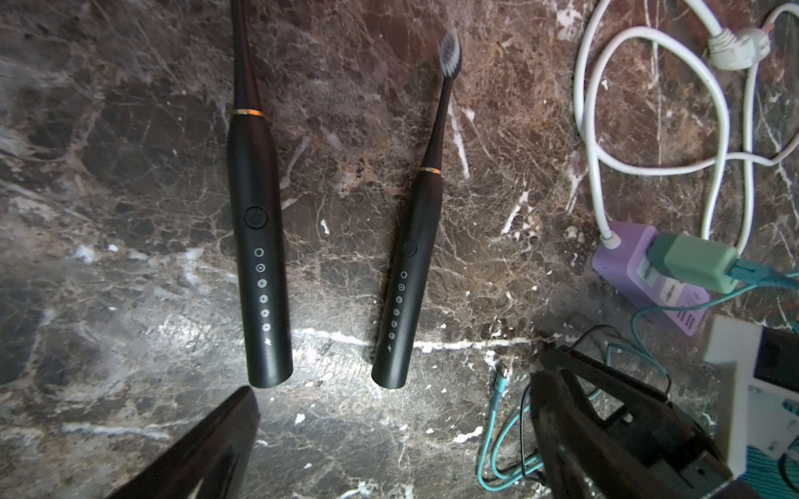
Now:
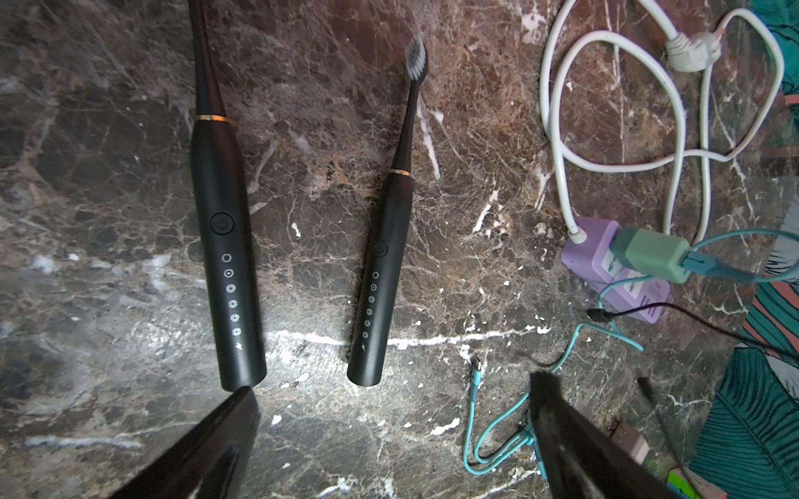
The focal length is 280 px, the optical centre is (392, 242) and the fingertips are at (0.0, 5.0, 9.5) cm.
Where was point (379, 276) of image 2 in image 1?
[407, 276]
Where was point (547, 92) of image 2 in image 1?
[582, 90]
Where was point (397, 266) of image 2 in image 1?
[426, 266]
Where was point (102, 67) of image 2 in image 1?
[145, 62]
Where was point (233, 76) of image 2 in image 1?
[268, 72]
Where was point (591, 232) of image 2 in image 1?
[626, 237]
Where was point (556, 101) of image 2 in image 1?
[591, 100]
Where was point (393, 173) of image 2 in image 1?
[424, 171]
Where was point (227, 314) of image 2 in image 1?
[257, 309]
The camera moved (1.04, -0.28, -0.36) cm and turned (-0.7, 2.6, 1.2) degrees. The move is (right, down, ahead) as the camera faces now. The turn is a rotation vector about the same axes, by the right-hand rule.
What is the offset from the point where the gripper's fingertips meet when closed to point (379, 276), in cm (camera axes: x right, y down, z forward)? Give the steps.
In image 1: (407, 276)
Lens distortion: small
Corrected for the turn = (407, 276) rotated by (0.7, -2.6, -1.2) degrees = (395, 272)
Disparity in x = 395 - 379 = 16 px
Pixels from centre = 395 - 392 = 3 px
Depth = (focal length × move right - pixels from centre × move ahead) / disparity = (280 × 1.04 - 3 × (-0.36)) / 16 = (291.2 - (-1.08)) / 16 = 292.28 / 16 = 18.3 cm
Right of the camera = (x - centre x) × depth / focal length = (379 - 392) × 18.3 / 280 = -0.8 cm
Down from the camera = (y - centre y) × depth / focal length = (276 - 242) × 18.3 / 280 = 2.2 cm
From the fingertips = (right, down, depth) - fingertips = (-0.8, 2.2, 18.3) - (0.0, 5.0, 9.5) = (-0.8, -2.8, 8.8) cm
Between the fingers? no
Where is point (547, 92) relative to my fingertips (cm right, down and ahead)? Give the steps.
In image 1: (582, 90)
Lens distortion: small
Corrected for the turn = (582, 90) rotated by (0.7, -2.6, -1.2) degrees = (562, 86)
Disparity in x = 562 - 547 = 15 px
Pixels from centre = 562 - 392 = 170 px
Depth = (focal length × move right - pixels from centre × move ahead) / disparity = (280 × 1.04 - 170 × (-0.36)) / 15 = (291.2 - (-61.2)) / 15 = 352.4 / 15 = 23.5 cm
Right of the camera ≈ 13.1 cm
Down from the camera ≈ -11.8 cm
From the fingertips = (right, down, depth) - fingertips = (13.1, -11.8, 23.5) - (0.0, 5.0, 9.5) = (13.1, -16.8, 14.0) cm
Between the fingers? no
